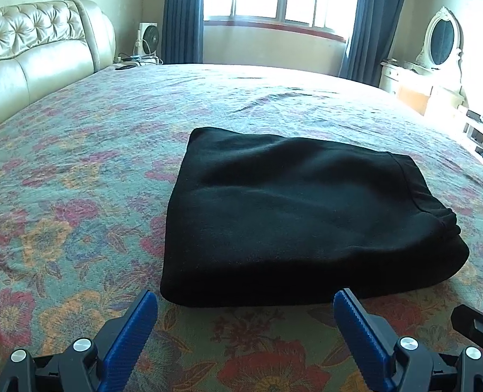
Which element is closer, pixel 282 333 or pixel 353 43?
pixel 282 333

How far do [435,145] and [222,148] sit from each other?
75.5 centimetres

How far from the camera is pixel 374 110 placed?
83.1 cm

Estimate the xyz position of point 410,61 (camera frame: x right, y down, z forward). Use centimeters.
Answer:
(205.8, -172.7, 229.4)

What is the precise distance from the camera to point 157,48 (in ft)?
8.534

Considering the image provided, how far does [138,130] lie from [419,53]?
3265mm

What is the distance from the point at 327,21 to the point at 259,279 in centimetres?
346.9

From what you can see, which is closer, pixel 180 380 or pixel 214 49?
pixel 180 380

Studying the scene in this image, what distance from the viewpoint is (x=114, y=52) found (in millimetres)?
1502

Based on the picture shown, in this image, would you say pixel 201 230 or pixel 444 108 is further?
pixel 444 108

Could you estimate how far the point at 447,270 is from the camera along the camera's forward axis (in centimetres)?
20.5

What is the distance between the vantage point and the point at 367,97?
1.046 metres

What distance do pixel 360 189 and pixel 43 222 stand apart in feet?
1.257

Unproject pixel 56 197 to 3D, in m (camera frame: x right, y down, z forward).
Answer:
(-0.262, -0.006, 0.291)

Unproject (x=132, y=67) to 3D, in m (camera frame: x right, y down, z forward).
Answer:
(-0.713, -0.870, 1.410)

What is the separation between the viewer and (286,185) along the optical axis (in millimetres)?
253

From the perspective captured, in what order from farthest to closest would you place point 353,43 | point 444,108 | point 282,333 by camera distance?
point 353,43 → point 444,108 → point 282,333

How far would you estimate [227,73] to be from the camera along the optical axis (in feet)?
3.725

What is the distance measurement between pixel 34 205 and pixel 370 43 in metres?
3.380

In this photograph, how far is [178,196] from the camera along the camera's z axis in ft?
0.732

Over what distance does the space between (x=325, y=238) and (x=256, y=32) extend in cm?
319.3

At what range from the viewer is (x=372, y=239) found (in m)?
0.191

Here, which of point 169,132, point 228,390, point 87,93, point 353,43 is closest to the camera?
point 228,390
